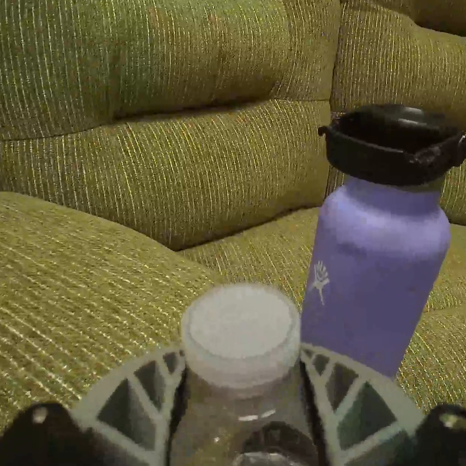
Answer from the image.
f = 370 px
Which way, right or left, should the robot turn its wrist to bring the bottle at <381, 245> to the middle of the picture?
right
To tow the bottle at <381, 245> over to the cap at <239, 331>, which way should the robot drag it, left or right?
left
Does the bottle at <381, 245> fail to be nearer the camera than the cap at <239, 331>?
yes
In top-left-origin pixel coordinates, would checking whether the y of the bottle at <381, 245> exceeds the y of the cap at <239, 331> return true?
no
